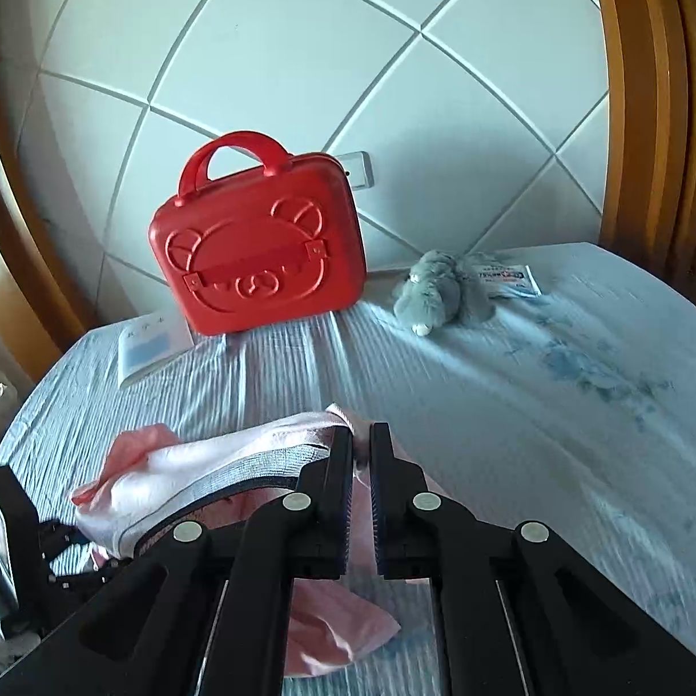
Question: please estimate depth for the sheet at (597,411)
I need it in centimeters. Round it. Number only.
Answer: 34

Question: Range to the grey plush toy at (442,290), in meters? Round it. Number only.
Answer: 0.47

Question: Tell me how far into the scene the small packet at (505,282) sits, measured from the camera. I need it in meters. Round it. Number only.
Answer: 0.52

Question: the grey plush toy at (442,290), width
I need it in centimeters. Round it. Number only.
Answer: 13

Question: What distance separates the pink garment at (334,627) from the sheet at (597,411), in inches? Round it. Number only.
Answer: 14

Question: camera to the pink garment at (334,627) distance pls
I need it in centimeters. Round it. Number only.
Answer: 22

